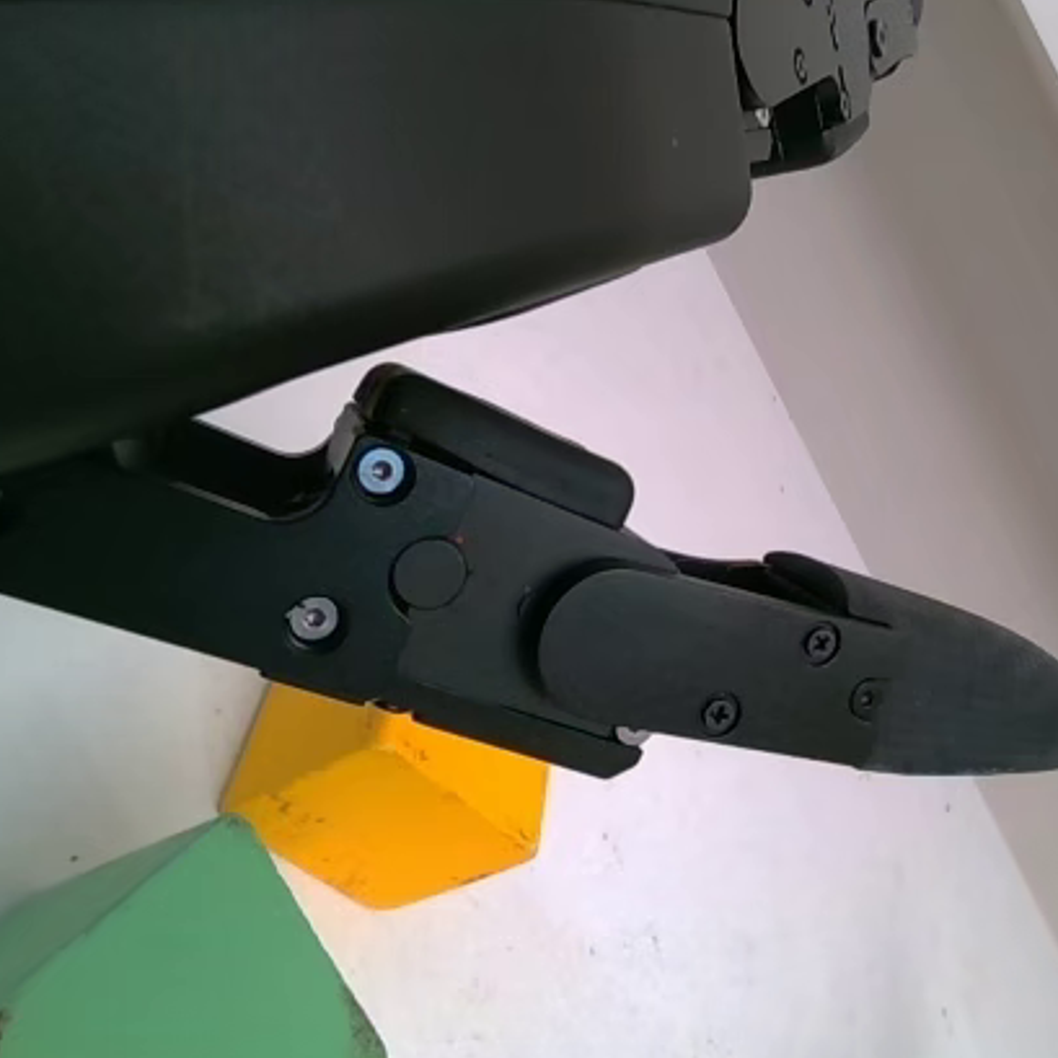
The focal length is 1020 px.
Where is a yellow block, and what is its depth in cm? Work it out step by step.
Pixel: (384, 803)
Edge pixels: (237, 761), (528, 860)
Size in the image = √((528 - 237)² + (860 - 761)²) = 307 px
Real size ≈ 6.3 cm
Depth = focal length × real size / size in the image = 1020 × 6.3 / 307 = 20.9 cm
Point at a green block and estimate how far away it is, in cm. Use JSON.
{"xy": [125, 979], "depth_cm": 12.3}
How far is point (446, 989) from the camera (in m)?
0.23
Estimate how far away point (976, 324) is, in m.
0.58
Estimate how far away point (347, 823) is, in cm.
20.0
